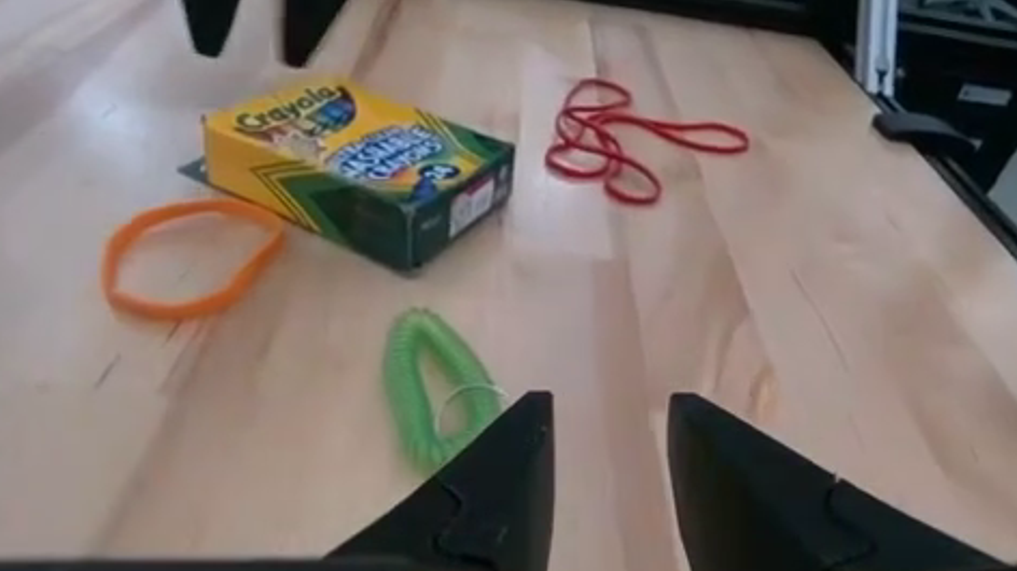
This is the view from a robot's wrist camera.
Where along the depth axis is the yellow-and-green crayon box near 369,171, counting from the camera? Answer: 0.251 m.
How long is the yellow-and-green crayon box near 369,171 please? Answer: 0.108 m.
